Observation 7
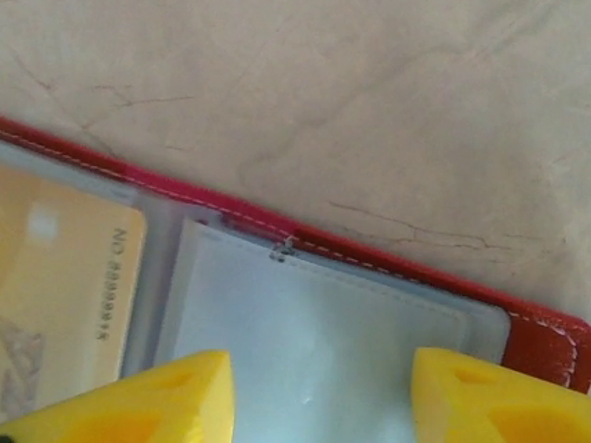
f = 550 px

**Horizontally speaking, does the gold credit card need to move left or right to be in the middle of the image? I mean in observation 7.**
Right.

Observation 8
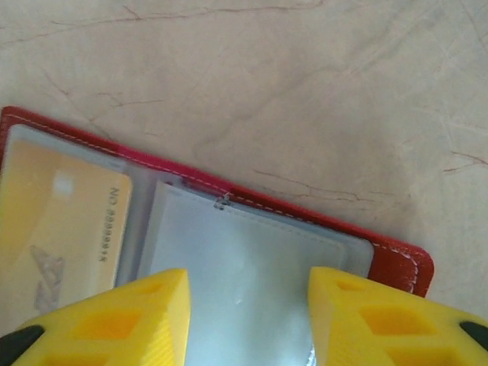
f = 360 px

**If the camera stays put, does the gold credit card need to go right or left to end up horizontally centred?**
Right.

